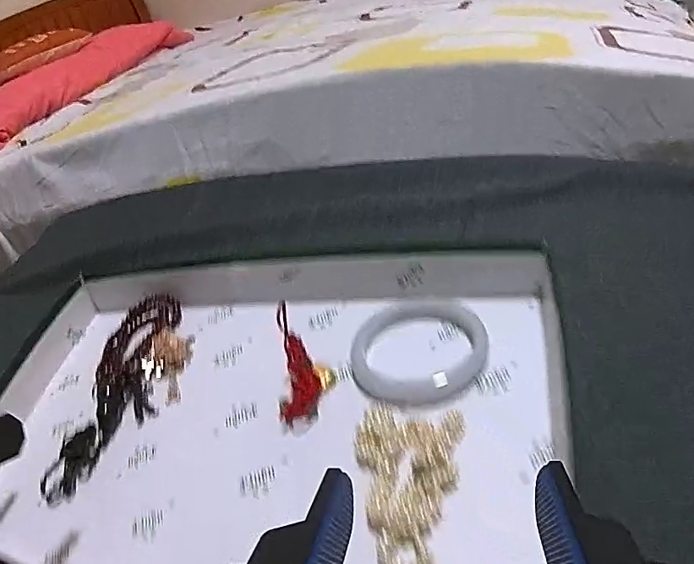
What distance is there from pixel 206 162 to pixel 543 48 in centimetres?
40.0

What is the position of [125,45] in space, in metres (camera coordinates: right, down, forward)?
(-0.723, -0.754, 1.413)

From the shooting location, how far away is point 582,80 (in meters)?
0.418

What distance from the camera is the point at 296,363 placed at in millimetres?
251

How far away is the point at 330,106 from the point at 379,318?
0.322 metres

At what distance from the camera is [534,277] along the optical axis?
26.8cm

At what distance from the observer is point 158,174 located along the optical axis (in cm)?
63.1

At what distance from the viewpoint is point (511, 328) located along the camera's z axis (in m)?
0.260

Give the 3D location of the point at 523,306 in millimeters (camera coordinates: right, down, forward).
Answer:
(96, 12, 271)

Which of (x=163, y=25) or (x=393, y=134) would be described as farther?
(x=163, y=25)

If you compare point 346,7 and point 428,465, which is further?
point 346,7

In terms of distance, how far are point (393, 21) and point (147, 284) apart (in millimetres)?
730

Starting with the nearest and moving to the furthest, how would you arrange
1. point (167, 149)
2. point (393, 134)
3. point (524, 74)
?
1. point (524, 74)
2. point (393, 134)
3. point (167, 149)

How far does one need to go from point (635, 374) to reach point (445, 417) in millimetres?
97

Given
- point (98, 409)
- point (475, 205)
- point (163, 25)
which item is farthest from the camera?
point (163, 25)

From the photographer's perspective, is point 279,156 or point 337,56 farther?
point 337,56

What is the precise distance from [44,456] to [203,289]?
149mm

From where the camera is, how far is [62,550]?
20.8cm

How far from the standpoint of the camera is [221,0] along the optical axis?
194.4 centimetres

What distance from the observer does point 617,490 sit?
0.174 m

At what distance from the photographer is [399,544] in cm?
17.8

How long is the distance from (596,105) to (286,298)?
33.1 cm

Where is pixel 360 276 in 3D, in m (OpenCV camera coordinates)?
(0.008, -0.003, 0.300)
